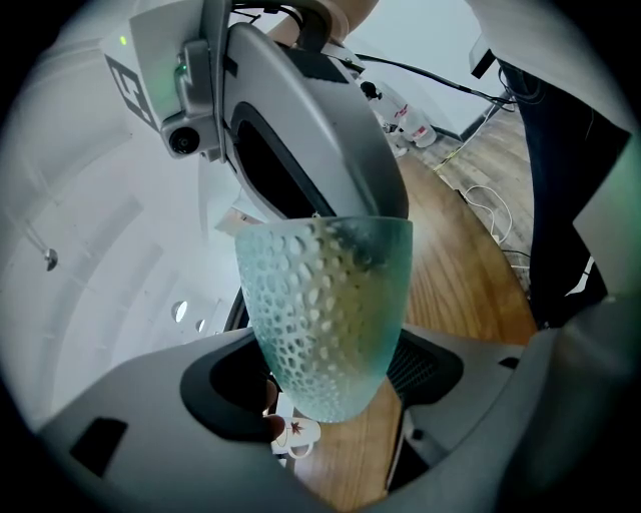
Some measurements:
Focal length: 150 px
Find which of the cup seen at (326, 311) and the surface at (403, 343) lies farther from the camera.
Answer:
surface at (403, 343)
Estimate the distance from the camera to the surface at (207, 249). Use inches. Roughly is fine.
Answer:
107
Estimate how far from the lens the surface at (193, 169) is. Use inches. Roughly is fine.
Answer:
54
From the camera, how far is the surface at (216, 223)? Use inches. Roughly is fine.
Answer:
123
Need depth of the surface at (225, 200) from the camera. Use inches. Roughly is fine.
Answer:
130
Between the surface at (245, 340) and the cup seen at (326, 311), how far is it? Use inches. Roughly is fine.
Answer:
2
Tell me which of the surface at (245, 340) and the surface at (339, 235) sits nearer to the lens.
Answer:
surface at (339, 235)
what's the real distance the surface at (403, 343) to the surface at (216, 223)
Use inches. Roughly is fine.
Answer:
159
